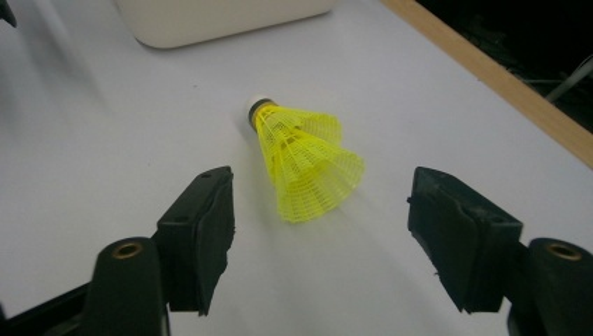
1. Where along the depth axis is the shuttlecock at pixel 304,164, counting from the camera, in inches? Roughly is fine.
8 inches.
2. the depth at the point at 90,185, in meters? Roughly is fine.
0.21 meters.
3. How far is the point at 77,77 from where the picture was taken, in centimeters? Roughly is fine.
25 centimeters.
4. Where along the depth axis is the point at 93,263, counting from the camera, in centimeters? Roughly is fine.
18 centimeters.
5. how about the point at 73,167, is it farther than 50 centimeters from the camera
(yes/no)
No.
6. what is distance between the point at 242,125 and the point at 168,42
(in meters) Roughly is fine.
0.11 meters.
